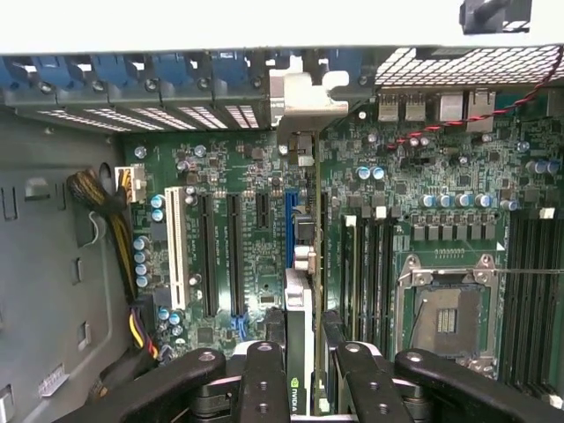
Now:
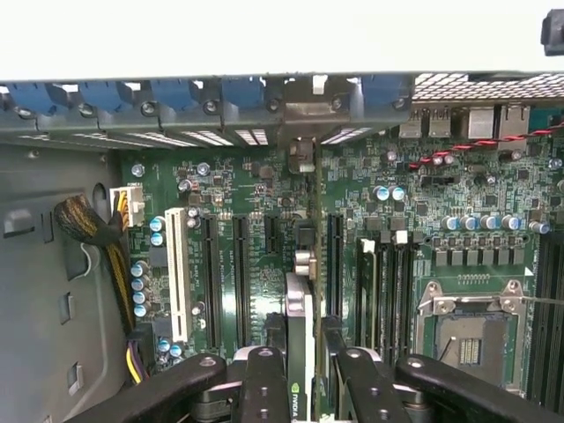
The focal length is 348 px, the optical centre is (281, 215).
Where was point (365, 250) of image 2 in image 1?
[347, 224]
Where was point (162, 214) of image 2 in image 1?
[162, 192]
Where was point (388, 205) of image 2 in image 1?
[369, 185]
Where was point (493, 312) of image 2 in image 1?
[468, 284]
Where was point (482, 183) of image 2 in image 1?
[456, 164]
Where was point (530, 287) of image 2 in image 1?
[501, 261]
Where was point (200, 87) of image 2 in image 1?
[195, 67]
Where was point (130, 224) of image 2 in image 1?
[133, 199]
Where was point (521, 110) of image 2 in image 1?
[487, 95]
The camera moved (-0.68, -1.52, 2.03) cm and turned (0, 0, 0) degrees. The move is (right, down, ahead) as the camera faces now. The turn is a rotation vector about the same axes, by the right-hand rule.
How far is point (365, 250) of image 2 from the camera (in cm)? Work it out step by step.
Same point in image 1: (347, 224)
Lens distortion: small
Corrected for the turn = (347, 224) rotated by (0, 0, 0) degrees = (347, 224)
Parallax in y = 224 − 250 = -26 px
Pixels from centre = 224 − 215 = 9 px
Depth = (focal length × move down − pixels from centre × move ahead) / parallax = (348 × (-1.52) − 9 × 2.03) / (-26) = (-528.96 − 18.27) / (-26) = -547.23 / (-26) = 21.0 cm
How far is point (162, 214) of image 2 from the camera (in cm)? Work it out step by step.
Same point in image 1: (162, 192)
Lens distortion: small
Corrected for the turn = (162, 192) rotated by (0, 0, 0) degrees = (162, 192)
Parallax in y = 192 − 214 = -22 px
Pixels from centre = 192 − 215 = -23 px
Depth = (focal length × move down − pixels from centre × move ahead) / parallax = (348 × (-1.52) − (-23) × 2.03) / (-22) = (-528.96 − (-46.69)) / (-22) = -482.27 / (-22) = 21.9 cm
